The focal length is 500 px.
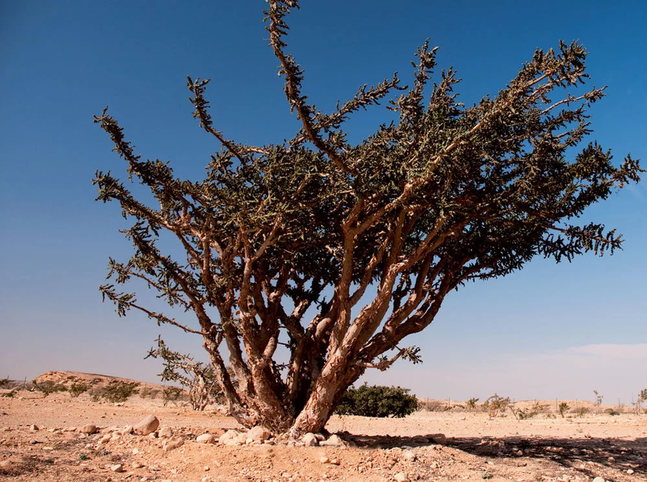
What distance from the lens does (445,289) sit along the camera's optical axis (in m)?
11.9

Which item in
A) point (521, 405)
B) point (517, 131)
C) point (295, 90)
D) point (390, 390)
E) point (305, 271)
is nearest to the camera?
point (295, 90)

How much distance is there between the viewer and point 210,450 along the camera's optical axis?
9.34 meters

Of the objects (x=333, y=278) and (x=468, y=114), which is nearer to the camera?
(x=468, y=114)

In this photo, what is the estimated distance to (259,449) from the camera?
368 inches

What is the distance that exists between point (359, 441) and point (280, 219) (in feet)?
18.6

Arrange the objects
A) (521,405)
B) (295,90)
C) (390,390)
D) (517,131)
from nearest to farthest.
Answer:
1. (295,90)
2. (517,131)
3. (390,390)
4. (521,405)

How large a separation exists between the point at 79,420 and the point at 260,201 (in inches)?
433

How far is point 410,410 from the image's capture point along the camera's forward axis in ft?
88.7

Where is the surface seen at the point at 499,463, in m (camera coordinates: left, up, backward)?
(-3.37, -4.27, -9.65)

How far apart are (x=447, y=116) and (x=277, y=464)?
709 centimetres

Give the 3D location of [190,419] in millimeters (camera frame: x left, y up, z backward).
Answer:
(4640, -6206, -17500)

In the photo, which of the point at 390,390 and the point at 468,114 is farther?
the point at 390,390

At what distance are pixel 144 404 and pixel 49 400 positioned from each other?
577 cm

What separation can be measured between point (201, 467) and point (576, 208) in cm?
857

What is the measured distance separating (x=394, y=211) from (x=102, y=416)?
13.1 m

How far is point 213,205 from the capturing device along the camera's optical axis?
10453 millimetres

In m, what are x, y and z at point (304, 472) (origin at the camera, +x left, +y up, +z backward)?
(0.32, -3.85, -8.38)

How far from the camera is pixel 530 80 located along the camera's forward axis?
323 inches

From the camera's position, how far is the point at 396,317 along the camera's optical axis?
38.4ft

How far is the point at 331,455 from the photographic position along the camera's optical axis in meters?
9.10

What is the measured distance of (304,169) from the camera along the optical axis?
31.9ft

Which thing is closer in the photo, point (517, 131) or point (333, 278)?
point (517, 131)
